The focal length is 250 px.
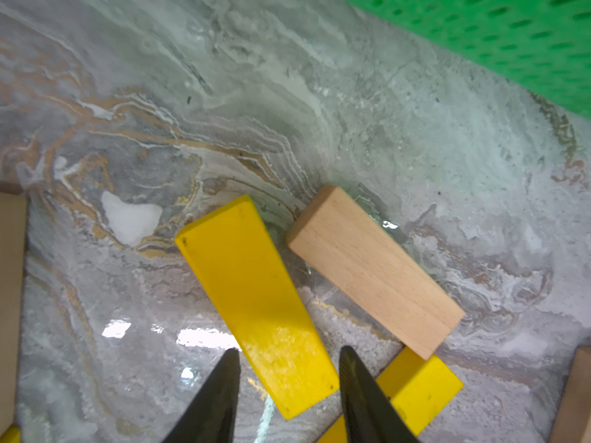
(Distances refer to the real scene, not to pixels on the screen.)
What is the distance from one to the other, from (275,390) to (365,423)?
0.052 metres

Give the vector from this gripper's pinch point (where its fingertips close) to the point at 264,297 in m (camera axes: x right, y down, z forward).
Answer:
(-0.010, -0.021, 0.001)

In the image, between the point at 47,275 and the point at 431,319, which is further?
the point at 431,319

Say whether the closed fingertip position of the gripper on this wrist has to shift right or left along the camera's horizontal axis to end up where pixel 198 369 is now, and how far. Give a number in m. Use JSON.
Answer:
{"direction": "left", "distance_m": 0.042}

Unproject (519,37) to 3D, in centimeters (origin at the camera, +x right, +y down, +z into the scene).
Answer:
(6.4, -4.9, 7.1)

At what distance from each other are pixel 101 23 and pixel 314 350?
0.137m

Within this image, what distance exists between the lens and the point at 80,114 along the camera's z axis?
0.084 m

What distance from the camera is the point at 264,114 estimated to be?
9.6cm

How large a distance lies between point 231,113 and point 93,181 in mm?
56

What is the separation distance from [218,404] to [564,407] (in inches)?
9.33

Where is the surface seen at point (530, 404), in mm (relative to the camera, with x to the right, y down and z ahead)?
(155, 113, 169)

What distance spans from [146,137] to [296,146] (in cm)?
5.6

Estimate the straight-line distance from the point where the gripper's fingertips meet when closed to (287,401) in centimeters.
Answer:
2.8

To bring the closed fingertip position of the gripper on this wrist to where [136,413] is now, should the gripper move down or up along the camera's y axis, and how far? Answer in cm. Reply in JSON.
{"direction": "down", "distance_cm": 3.2}

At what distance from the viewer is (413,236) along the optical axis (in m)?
0.122

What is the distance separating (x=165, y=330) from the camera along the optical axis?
10.6 centimetres

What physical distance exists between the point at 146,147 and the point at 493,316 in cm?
19.2

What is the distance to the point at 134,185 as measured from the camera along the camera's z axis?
0.092m

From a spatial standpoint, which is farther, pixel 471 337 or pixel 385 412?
pixel 471 337

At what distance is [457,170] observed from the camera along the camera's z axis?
119mm

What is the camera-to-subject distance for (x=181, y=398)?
11.5cm

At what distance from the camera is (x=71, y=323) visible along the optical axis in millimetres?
98

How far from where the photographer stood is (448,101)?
0.364ft

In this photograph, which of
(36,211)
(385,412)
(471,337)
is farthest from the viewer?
(471,337)

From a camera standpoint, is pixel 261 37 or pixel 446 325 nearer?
pixel 261 37

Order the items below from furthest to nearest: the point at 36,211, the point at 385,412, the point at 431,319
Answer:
the point at 431,319
the point at 36,211
the point at 385,412

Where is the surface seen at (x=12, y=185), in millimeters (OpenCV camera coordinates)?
(-99, -12, 84)
